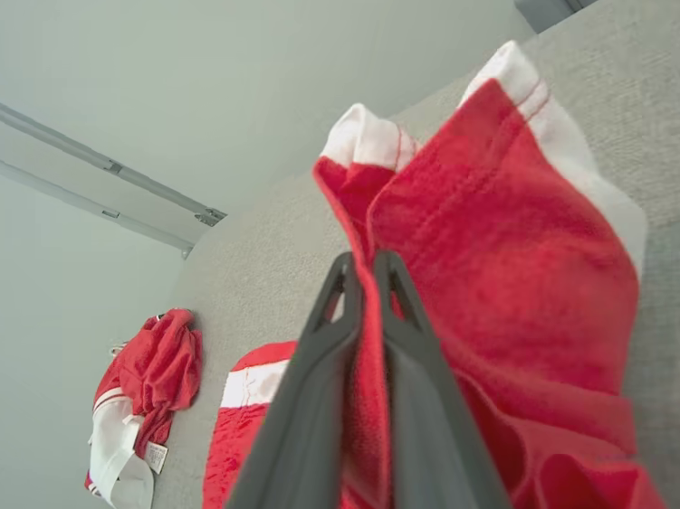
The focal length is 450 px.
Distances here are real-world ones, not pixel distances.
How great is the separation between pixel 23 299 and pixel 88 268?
136mm

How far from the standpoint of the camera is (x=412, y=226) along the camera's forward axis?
118 mm

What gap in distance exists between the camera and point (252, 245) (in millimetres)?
487

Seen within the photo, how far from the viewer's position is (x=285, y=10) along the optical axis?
1.953 ft

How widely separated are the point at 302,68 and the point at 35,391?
2.718 ft

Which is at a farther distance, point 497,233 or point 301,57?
point 301,57

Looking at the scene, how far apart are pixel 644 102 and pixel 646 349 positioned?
4.50 inches

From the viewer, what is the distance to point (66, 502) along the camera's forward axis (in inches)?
36.01

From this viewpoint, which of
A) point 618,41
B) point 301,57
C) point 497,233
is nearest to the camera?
point 497,233

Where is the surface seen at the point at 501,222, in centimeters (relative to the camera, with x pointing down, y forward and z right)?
(-0.9, 12.6, 4.6)

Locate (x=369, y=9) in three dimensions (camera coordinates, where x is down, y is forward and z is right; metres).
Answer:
(-0.326, 0.573, 0.040)

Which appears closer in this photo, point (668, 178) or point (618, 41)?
point (668, 178)

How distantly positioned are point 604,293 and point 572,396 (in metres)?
0.033

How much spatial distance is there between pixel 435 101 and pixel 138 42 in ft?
1.853

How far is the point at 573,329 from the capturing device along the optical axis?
134 millimetres

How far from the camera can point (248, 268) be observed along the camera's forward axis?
18.26 inches

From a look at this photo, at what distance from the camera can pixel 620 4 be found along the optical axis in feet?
0.769

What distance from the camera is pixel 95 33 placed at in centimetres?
69.0

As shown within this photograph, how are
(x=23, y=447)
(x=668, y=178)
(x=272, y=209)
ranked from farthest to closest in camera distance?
(x=23, y=447)
(x=272, y=209)
(x=668, y=178)

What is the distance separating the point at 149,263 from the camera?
1.101 meters

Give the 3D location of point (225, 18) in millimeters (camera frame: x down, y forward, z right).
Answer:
(-339, 623, -165)

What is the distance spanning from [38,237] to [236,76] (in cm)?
58.2

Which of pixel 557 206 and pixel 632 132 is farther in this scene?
pixel 632 132
